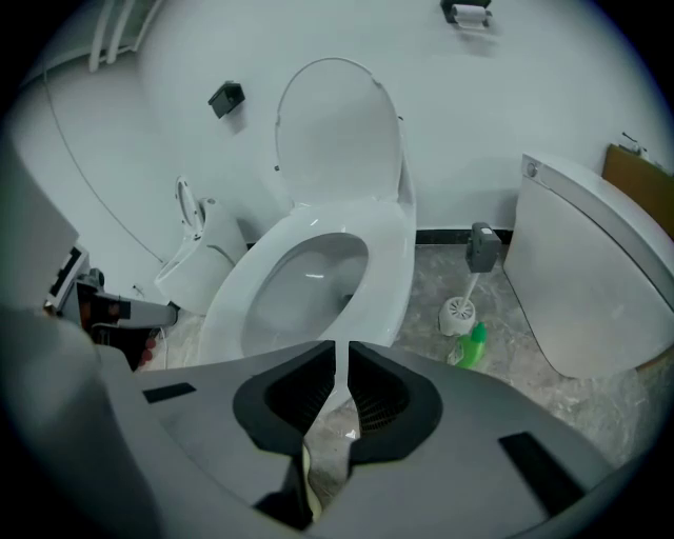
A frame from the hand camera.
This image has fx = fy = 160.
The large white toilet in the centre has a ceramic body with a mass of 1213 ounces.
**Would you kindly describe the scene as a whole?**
A wide-angle view shows a white-walled room with a grey floor and several white bathroom fixtures. A toilet with its lid raised stands in the centre, with cleaning items on the floor to its right. The grey and black jaws of a gripper occupy the foreground.

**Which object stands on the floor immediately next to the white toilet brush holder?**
A green bottle stands next to the brush holder.

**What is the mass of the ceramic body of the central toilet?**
The ceramic body of the central toilet has a mass of 1213 ounces.

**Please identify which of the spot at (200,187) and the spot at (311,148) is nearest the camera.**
The spot at (311,148)

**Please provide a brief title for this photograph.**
Gripper Facing an Open Toilet

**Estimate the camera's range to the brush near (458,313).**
Around 41.4 centimeters

